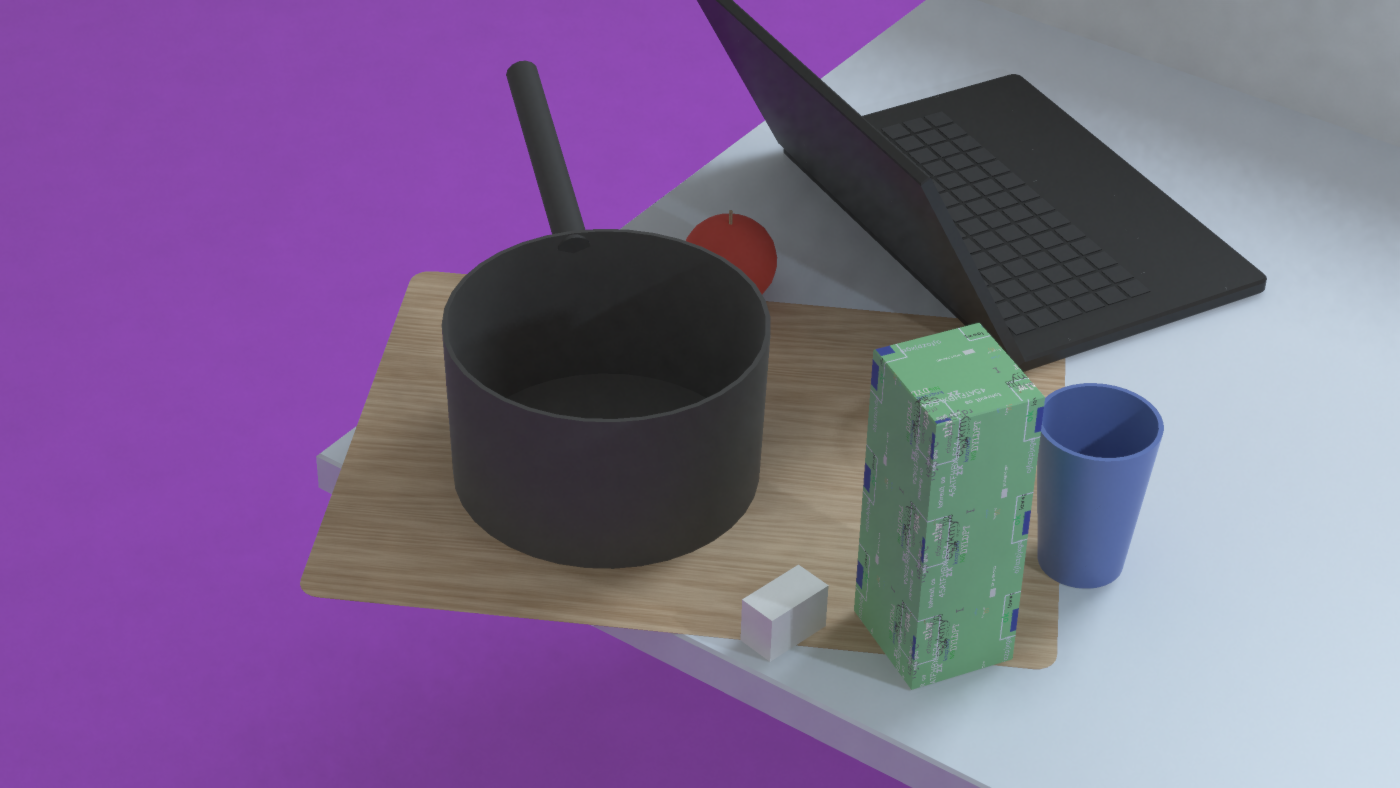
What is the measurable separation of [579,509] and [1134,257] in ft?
1.636

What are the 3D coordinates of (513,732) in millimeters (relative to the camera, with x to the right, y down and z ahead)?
(-169, 307, 2459)

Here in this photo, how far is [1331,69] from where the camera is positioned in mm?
2042

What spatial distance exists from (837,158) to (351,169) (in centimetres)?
145.1

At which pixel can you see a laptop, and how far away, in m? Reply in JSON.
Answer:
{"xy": [1008, 198], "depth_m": 1.949}

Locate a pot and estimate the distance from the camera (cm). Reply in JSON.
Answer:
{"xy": [602, 360], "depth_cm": 178.2}

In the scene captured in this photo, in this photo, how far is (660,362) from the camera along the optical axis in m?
1.775

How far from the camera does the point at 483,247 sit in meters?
3.075

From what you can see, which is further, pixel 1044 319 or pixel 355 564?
pixel 1044 319

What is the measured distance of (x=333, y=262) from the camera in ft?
9.989

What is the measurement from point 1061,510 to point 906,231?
28.2cm

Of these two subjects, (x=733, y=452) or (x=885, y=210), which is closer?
(x=733, y=452)

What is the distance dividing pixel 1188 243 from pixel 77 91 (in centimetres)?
181.6

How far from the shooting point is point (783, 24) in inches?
137.46

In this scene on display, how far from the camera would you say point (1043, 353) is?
1.804m

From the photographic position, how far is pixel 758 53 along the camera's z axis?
6.009 ft

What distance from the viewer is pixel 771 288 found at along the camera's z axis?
1.877m

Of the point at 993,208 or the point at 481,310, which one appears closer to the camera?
the point at 481,310

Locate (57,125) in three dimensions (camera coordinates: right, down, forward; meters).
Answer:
(-0.773, -0.323, 3.261)
